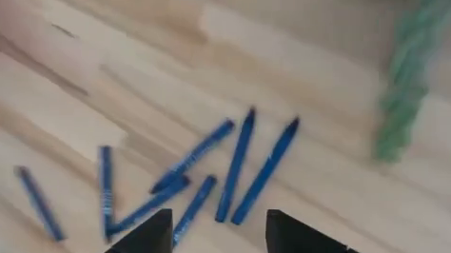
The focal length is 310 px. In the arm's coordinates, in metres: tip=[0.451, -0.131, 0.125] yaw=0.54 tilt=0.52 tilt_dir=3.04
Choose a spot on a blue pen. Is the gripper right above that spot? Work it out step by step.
Blue pen: at (285, 139)
Spot straight below the gripper: (280, 185)
Offset right in the image ~ 0.003 m
Offset up in the image ~ 0.033 m
Image right, in the arm's axes = (cos(yaw), sin(yaw)) = (cos(0.54), sin(0.54)) = (0.858, 0.514)
Image up, in the arm's axes = (-sin(yaw), cos(yaw)) = (-0.514, 0.858)
Move = offset right * image right + offset up * image up = 0.003 * (0.858, 0.514) + 0.033 * (-0.514, 0.858) = (-0.014, 0.030) m
Target = tip + move = (0.451, -0.131) + (-0.014, 0.030) = (0.437, -0.101) m
Length of the move = sqrt((-0.014)**2 + 0.030**2) = 0.033 m
Lined up (within 0.02 m)? 0.033 >= 0.02, so no
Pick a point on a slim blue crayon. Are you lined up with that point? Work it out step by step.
Slim blue crayon: at (36, 196)
Spot straight below the gripper: (280, 185)
Offset right in the image ~ -0.232 m
Offset up in the image ~ -0.019 m
Image right, in the arm's axes = (cos(yaw), sin(yaw)) = (cos(0.54), sin(0.54)) = (0.858, 0.514)
Image up, in the arm's axes = (-sin(yaw), cos(yaw)) = (-0.514, 0.858)
Move = offset right * image right + offset up * image up = -0.232 * (0.858, 0.514) + (-0.019) * (-0.514, 0.858) = (-0.189, -0.136) m
Target = tip + move = (0.451, -0.131) + (-0.189, -0.136) = (0.262, -0.267) m
Length of the move = sqrt((-0.189)**2 + (-0.136)**2) = 0.233 m
Lined up (within 0.02 m)? 0.233 >= 0.02, so no
